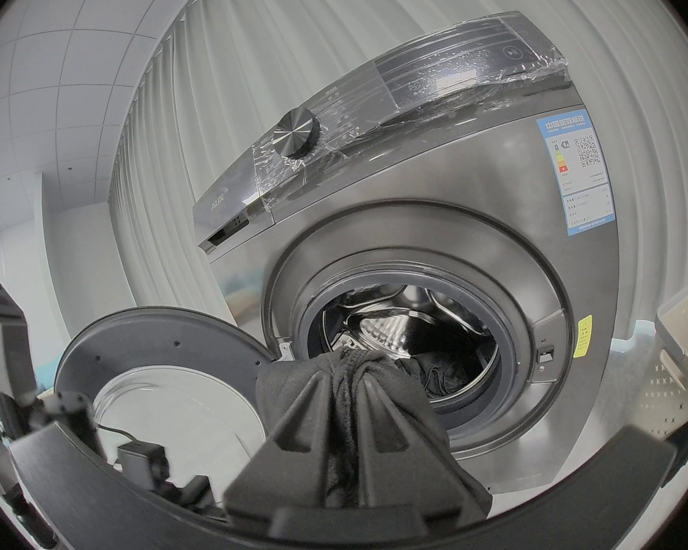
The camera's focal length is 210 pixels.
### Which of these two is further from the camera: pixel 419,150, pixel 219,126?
Pixel 219,126

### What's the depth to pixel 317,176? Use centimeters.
~21.2 cm

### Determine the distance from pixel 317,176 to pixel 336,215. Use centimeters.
~4.8 cm

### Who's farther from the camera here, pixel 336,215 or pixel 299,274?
Pixel 299,274

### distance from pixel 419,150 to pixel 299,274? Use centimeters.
~20.9 cm

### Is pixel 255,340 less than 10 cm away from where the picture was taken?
No

